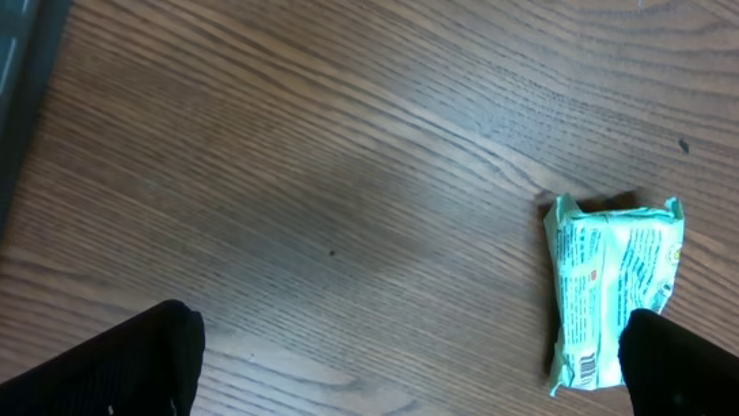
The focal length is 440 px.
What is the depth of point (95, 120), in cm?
23.5
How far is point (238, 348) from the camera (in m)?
0.257
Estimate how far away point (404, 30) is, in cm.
24.3
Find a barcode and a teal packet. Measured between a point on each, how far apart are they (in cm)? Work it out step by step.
Barcode: pixel (588, 360), depth ≈ 25.1 cm
Teal packet: pixel (616, 246), depth ≈ 23.8 cm
Gap across the image ≈ 6.8 cm
Depth gap = 25.1 − 23.8 = 1.3 cm
Distance = √(gap across the image² + depth gap²) = √(6.8² + 1.3²) = 6.9 cm
